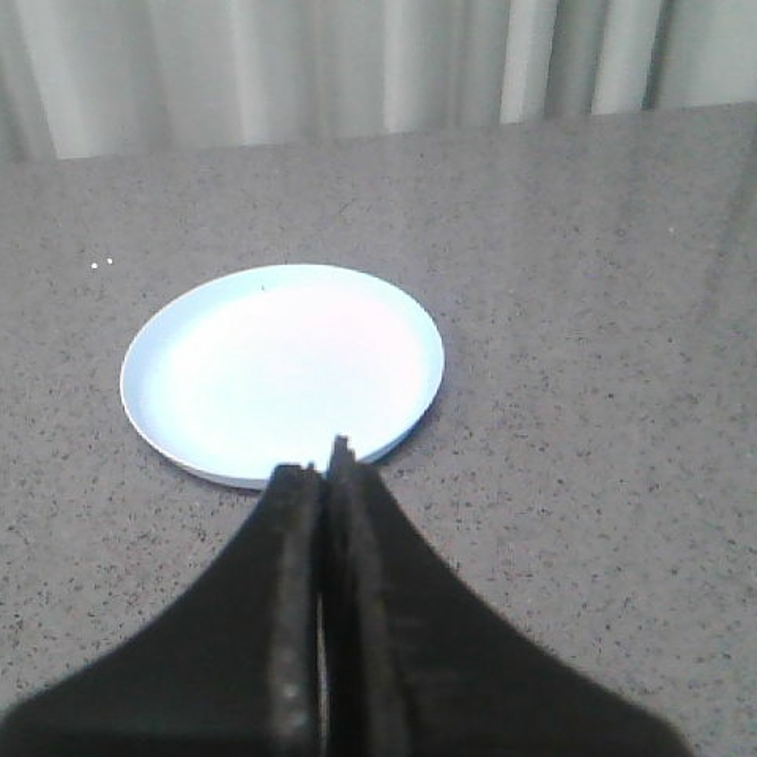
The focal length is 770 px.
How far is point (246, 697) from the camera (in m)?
0.06
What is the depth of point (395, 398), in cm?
43.8
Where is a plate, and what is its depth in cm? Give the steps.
Position in the image: (272, 361)
Endpoints: (124, 409), (439, 334)
Apparent span = sqrt((439 - 124)^2 + (409 - 334)^2) = 324 px
Actual span: about 18.4 cm
Depth = focal length * actual span / apparent span = 770 * 18.4 / 324 = 43.7 cm
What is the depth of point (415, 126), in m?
0.72
